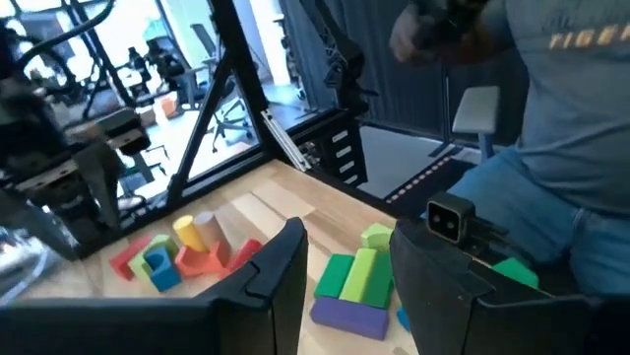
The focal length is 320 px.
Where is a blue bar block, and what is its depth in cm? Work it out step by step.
Position in the image: (164, 275)
Edge pixels: (151, 274), (172, 263)
Apparent span = √((172 − 151)² + (274 − 263)²) = 24 px
Physical span ≈ 3.0 cm
Distance from the camera = focal length × physical span / apparent span = 320 × 3.0 / 24 = 40.0 cm
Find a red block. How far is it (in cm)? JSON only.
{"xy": [119, 261], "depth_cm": 45.5}
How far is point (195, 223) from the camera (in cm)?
43.4
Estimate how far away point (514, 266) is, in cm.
29.1
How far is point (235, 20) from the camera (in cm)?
55.8
